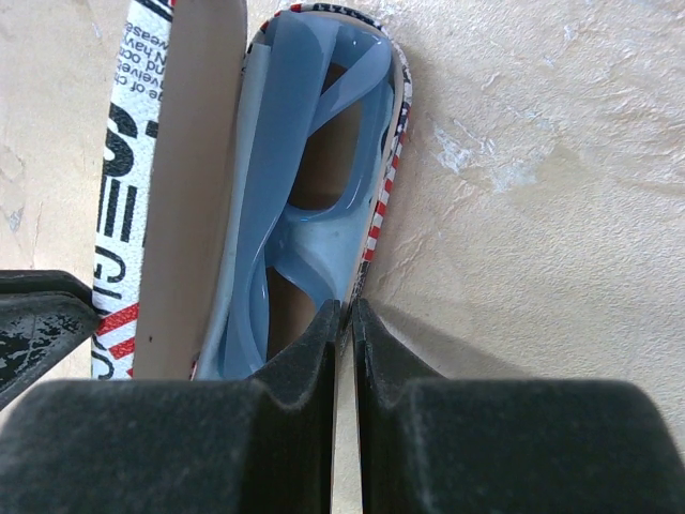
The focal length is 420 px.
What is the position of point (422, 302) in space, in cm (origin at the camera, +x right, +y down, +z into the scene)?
(2.6, 1.4, 14.8)

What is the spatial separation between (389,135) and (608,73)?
0.203 feet

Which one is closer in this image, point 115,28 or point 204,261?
point 204,261

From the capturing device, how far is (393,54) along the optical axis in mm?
129

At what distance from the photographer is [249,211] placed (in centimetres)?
14.4

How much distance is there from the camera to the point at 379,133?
136 mm

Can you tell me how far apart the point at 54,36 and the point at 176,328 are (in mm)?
209

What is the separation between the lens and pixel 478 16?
0.404 feet

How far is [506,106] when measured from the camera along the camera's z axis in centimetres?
12.4

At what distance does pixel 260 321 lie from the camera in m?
0.162

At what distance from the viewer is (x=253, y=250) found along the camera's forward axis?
149mm

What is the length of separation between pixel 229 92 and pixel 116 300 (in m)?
0.066

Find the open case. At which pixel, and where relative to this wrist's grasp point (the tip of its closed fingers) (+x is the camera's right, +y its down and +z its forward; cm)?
[399, 118], offset (1.7, -6.1, -1.8)

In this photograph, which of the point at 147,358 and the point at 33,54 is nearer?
the point at 147,358

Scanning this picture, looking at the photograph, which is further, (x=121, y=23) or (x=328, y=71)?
(x=121, y=23)

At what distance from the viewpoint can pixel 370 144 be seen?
0.456ft

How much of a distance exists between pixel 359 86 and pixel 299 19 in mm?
28

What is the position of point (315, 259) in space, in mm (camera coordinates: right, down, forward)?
(-13, -1, 159)
